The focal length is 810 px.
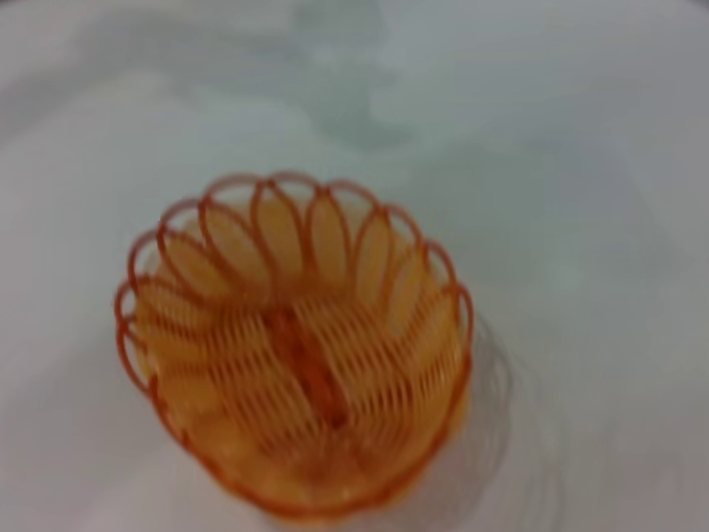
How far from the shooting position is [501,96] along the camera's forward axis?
1.690 feet

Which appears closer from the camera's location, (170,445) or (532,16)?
(170,445)

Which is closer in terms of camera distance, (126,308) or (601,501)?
(601,501)

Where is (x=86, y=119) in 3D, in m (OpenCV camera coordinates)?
(-0.179, -0.098, 0.555)

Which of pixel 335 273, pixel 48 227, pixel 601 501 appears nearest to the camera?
pixel 601 501

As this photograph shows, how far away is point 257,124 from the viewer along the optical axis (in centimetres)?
52.8

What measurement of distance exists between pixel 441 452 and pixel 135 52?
1.341 feet

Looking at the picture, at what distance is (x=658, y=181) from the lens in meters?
0.441

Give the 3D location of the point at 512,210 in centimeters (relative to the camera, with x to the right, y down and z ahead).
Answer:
(8.6, -3.0, 44.0)

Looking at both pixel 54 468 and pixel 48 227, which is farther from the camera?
pixel 48 227

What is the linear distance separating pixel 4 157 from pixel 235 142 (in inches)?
5.98

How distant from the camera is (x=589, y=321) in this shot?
0.379m

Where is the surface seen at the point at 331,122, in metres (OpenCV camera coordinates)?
(-0.014, -0.091, 0.519)

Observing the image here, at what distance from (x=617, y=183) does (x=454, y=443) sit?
7.38 inches

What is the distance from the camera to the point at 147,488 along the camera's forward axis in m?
0.349

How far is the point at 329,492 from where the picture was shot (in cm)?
31.3

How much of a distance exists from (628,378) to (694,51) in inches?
10.62

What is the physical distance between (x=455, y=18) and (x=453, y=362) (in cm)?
35.1

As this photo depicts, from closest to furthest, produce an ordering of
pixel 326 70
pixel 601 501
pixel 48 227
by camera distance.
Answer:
pixel 601 501 → pixel 48 227 → pixel 326 70

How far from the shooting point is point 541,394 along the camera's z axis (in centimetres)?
35.4

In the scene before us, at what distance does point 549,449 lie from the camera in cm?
33.5

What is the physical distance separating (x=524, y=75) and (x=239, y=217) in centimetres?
23.2

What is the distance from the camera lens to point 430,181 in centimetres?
46.6
